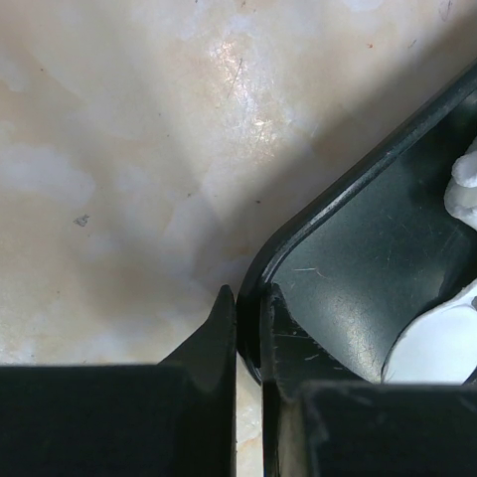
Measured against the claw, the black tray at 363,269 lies right.
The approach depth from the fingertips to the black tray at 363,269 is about 22 mm.
